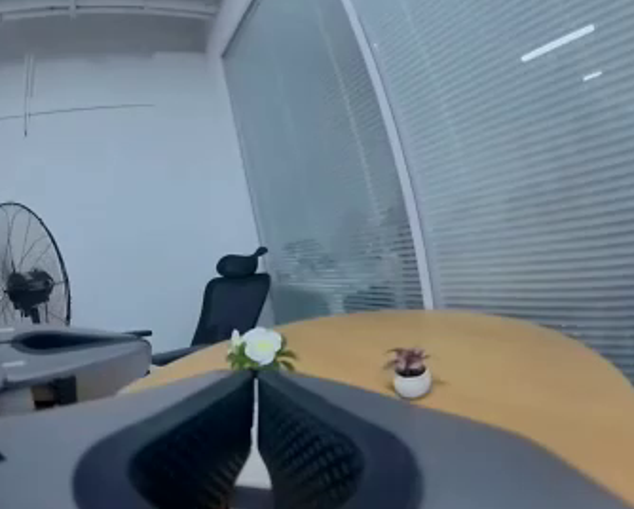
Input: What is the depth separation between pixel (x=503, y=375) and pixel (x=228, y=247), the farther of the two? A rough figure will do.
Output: approx. 1.3 metres
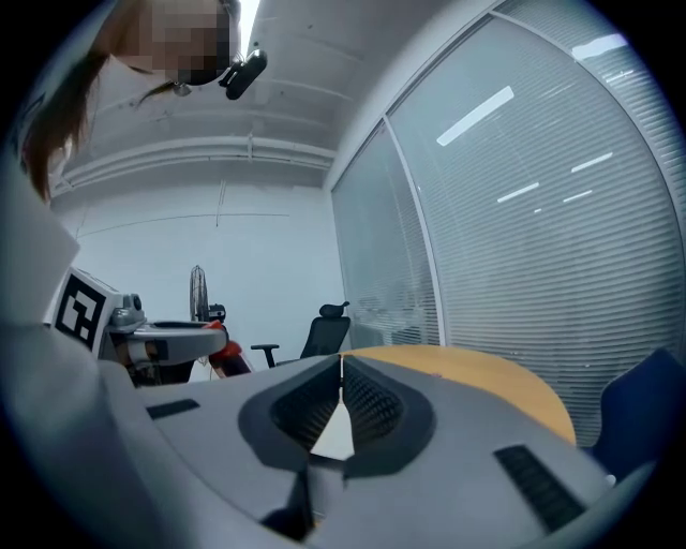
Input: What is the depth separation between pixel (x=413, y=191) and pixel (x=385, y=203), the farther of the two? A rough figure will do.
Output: approx. 0.3 metres
